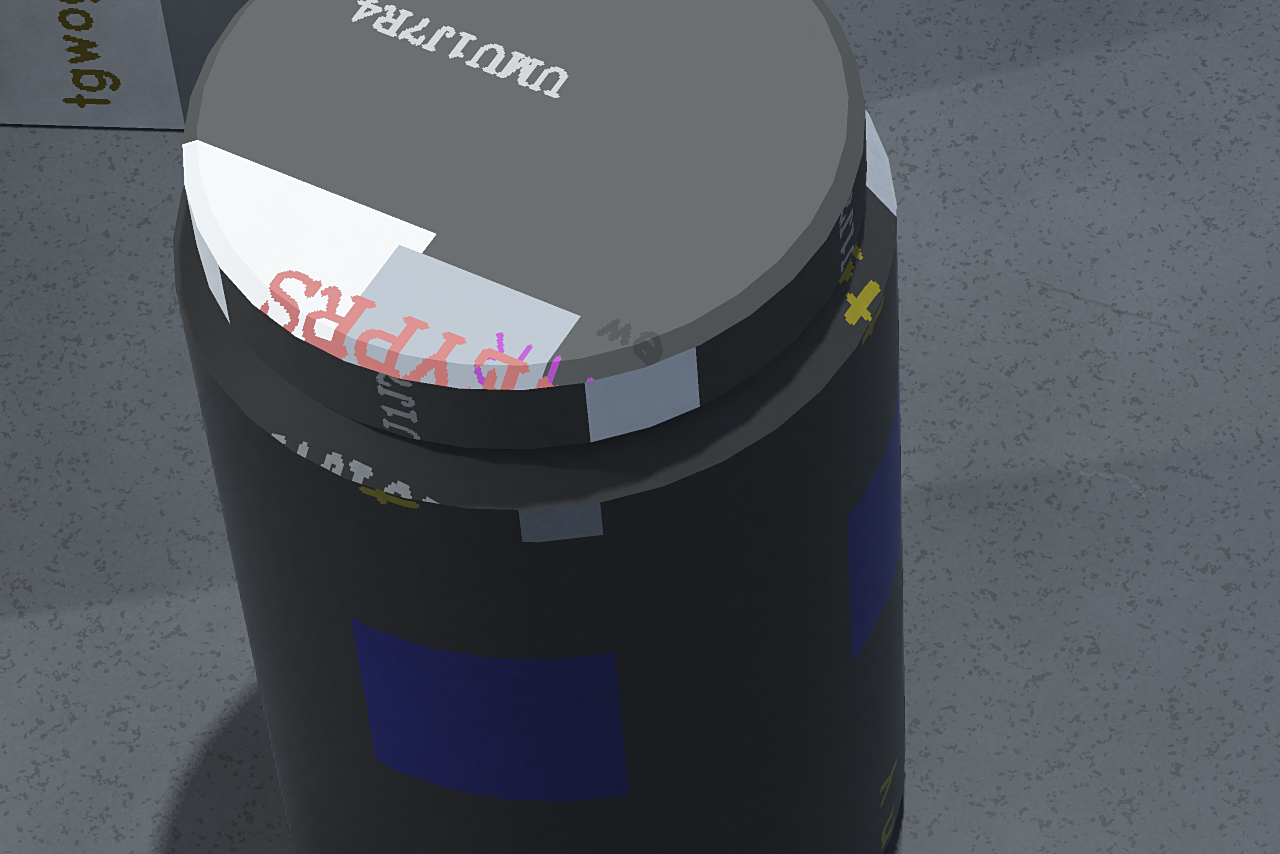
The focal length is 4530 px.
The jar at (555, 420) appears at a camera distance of 20.6 inches.
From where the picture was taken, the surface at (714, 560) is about 21.6 inches away.
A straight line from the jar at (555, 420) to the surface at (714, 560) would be 1.4 inches long.
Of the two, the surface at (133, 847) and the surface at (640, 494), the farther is the surface at (133, 847).
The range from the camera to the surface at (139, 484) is 27.3 inches.
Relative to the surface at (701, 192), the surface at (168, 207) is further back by 7.7 inches.
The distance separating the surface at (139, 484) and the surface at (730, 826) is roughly 5.6 inches.
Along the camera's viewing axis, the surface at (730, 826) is 23.3 inches out.
